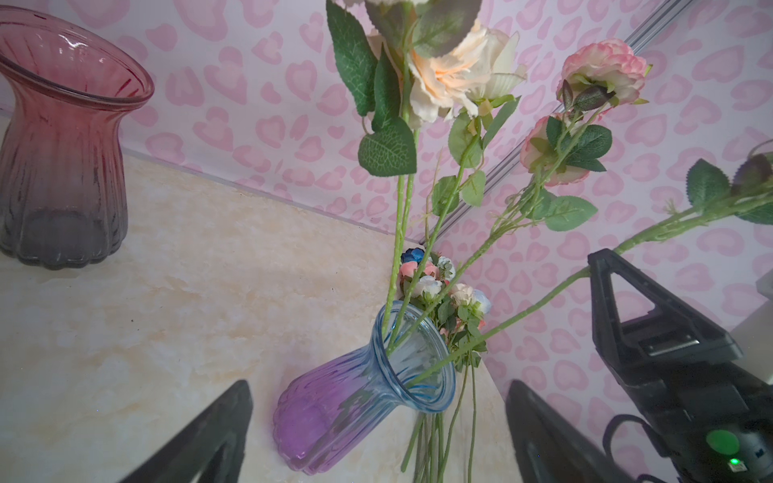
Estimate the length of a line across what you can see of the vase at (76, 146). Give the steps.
Physical span ≈ 22.6 cm
Edges: (76, 26), (76, 267)
Apparent span = 267 - 26 = 241 px
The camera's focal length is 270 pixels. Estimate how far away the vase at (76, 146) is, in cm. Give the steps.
Depth = focal length * physical span / apparent span = 270 * 22.6 / 241 = 25.3 cm
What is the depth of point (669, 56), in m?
0.63
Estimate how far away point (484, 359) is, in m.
0.81
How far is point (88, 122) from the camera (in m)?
0.22
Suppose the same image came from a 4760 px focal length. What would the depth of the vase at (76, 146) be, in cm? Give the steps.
Depth = focal length * physical span / apparent span = 4760 * 22.6 / 241 = 446.4 cm
